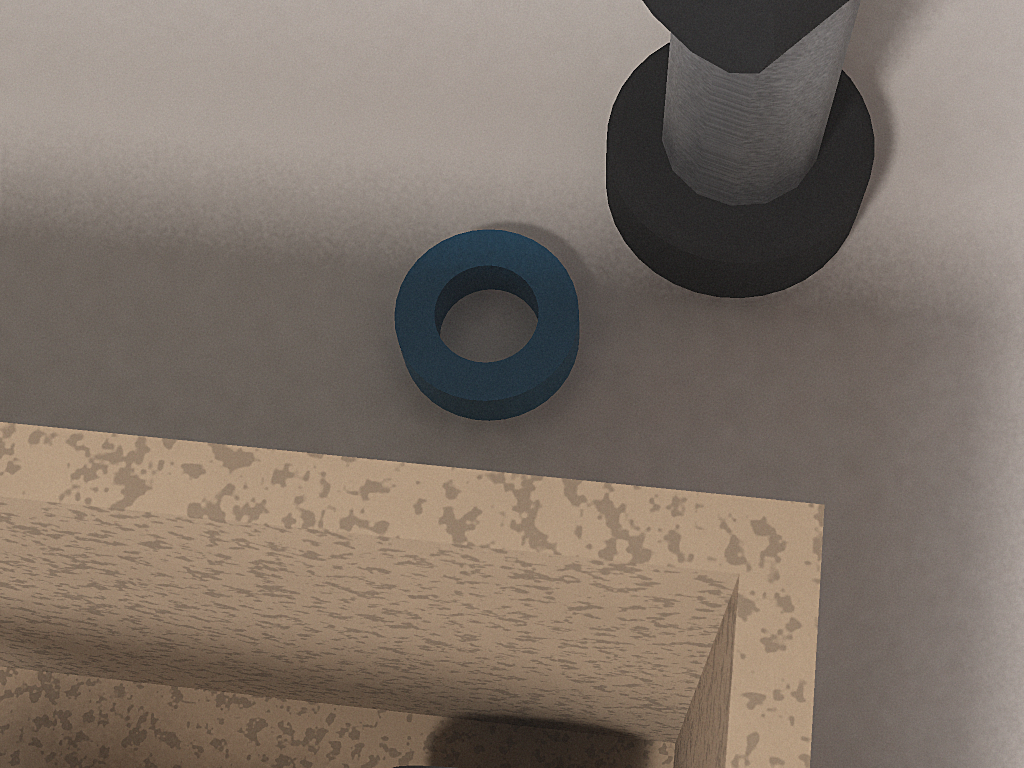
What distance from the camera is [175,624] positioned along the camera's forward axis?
1.207ft

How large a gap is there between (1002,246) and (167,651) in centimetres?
28.7

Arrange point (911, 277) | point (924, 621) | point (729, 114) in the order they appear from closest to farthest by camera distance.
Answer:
point (729, 114), point (924, 621), point (911, 277)

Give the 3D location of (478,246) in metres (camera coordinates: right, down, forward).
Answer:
(-0.010, -0.043, 0.498)

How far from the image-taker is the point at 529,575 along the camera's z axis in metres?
0.276

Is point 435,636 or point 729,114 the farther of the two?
point 729,114

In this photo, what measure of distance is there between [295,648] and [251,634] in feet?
0.050

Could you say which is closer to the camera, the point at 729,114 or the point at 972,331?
the point at 729,114

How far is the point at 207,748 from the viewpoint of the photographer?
466 mm

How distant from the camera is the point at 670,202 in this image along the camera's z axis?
482mm

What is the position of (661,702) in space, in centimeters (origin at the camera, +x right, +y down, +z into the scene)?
(3.6, 7.8, 39.2)

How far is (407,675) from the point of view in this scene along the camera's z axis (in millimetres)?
399

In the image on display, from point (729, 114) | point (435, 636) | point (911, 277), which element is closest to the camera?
point (435, 636)

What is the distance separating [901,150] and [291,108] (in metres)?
0.202

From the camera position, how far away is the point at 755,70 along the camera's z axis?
372mm

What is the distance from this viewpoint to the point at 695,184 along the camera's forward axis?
18.86 inches

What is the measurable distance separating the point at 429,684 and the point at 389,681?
0.011 m

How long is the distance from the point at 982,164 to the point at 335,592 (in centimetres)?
30.2

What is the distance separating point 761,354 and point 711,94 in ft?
0.341

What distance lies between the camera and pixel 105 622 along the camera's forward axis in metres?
0.377

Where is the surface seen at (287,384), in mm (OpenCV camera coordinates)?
(-71, 0, 506)

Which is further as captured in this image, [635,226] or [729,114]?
[635,226]

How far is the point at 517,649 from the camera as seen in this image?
13.61 inches
